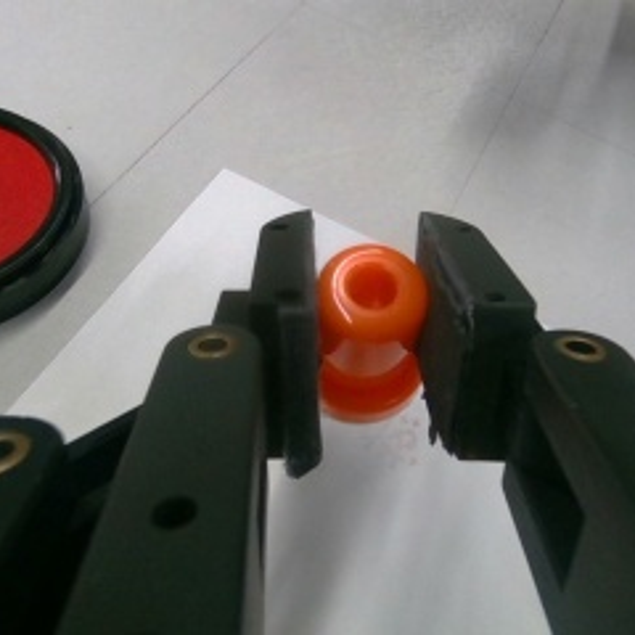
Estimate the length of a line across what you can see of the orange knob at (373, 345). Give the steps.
Real size ≈ 3.0 cm
Edge pixels: (373, 247), (373, 419)
Size in pixels = 419 - 247 = 172 px
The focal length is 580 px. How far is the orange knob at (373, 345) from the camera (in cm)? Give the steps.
Distance = focal length × real size / size in pixels = 580 × 3.0 / 172 = 10.1 cm
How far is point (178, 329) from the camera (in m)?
0.148
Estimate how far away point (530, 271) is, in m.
0.176
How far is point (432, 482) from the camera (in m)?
0.137
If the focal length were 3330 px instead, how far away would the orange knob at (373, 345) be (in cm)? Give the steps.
Distance = focal length × real size / size in pixels = 3330 × 3.0 / 172 = 58.1 cm
